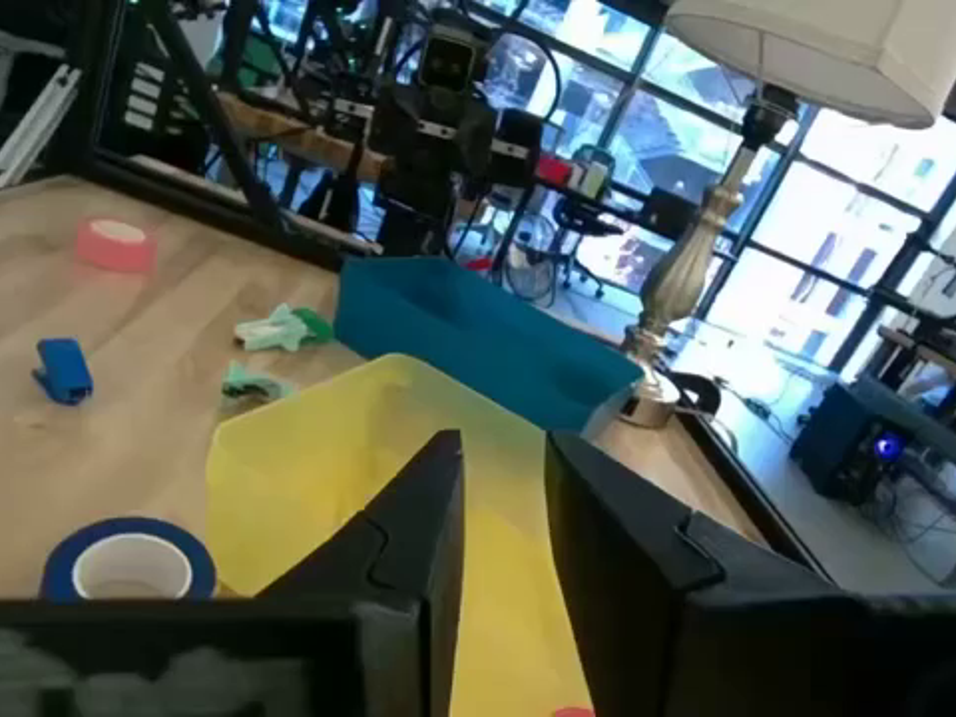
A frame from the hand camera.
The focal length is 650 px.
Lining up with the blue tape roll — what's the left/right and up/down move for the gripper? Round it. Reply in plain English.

You point straight at the blue tape roll after moving 14 cm left and 11 cm down.

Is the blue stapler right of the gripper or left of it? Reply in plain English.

With the gripper as reference, the blue stapler sits to the left.

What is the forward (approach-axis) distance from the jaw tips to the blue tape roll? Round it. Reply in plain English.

To be level with the blue tape roll, the gripper must still advance 13 cm.

